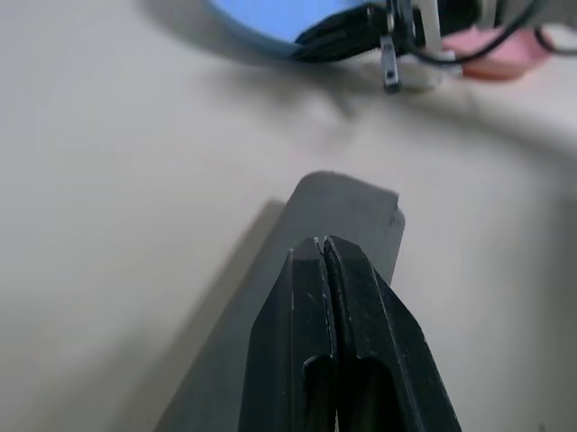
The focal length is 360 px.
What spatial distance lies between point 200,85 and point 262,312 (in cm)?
24.3

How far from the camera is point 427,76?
305 mm

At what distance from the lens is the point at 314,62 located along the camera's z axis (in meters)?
0.306

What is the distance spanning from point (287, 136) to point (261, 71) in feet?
0.263

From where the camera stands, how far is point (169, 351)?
154 mm

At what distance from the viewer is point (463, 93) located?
12.80 inches

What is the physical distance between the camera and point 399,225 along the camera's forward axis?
17.8cm

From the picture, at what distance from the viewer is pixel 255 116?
0.259 meters

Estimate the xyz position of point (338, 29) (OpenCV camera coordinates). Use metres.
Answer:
(0.038, -0.144, 0.269)

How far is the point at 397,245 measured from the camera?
0.172m

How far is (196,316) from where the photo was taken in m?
0.166

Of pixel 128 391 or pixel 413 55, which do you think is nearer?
pixel 128 391

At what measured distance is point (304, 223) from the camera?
16.6 centimetres

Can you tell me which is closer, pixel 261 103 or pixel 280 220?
pixel 280 220

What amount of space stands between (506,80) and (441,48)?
0.479ft

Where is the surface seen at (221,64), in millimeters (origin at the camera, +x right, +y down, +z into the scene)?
(-55, -126, 291)

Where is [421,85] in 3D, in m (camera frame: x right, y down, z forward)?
(0.116, -0.116, 0.308)

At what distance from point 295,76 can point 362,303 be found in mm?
266

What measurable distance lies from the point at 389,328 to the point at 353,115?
236 mm

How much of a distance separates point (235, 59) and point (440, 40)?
0.525ft
